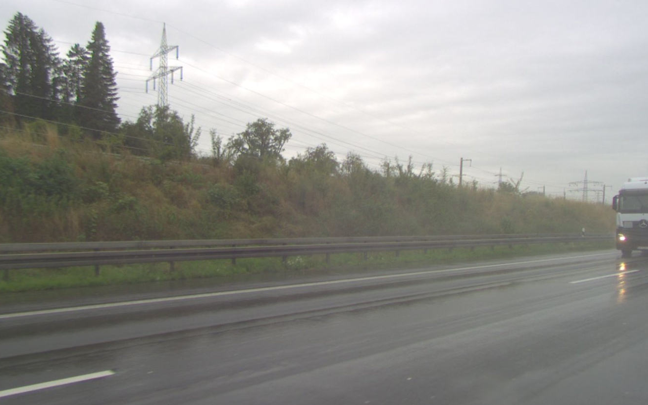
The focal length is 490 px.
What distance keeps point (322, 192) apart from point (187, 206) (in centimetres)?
778

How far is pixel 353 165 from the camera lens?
29657 mm

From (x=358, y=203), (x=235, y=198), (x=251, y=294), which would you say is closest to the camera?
(x=251, y=294)

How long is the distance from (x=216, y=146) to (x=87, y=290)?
13593 millimetres

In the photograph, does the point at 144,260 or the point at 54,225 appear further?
the point at 54,225

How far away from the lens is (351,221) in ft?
77.5

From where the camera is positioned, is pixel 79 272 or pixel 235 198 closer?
pixel 79 272

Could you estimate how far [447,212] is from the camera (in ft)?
97.2

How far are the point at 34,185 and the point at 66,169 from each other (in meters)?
1.10

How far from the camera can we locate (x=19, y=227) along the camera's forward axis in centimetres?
1349

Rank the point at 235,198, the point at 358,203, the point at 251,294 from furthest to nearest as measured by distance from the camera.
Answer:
the point at 358,203 → the point at 235,198 → the point at 251,294

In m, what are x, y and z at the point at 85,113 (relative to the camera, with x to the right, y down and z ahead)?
(-37.81, -13.53, 75.02)

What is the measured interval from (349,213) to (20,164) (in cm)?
1351

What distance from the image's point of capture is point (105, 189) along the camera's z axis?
53.5 feet

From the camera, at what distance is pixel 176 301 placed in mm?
8268

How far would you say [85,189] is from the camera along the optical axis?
1618 centimetres

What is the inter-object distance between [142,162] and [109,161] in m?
1.48

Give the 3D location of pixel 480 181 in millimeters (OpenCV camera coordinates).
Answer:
(12581, -1578, 40549)

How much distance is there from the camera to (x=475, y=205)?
34.3m

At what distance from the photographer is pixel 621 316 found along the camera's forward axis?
26.3 feet

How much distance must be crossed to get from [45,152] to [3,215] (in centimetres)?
473

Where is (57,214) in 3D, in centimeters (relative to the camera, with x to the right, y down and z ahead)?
(-788, 32, 1381)

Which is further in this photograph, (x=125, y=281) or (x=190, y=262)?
(x=190, y=262)
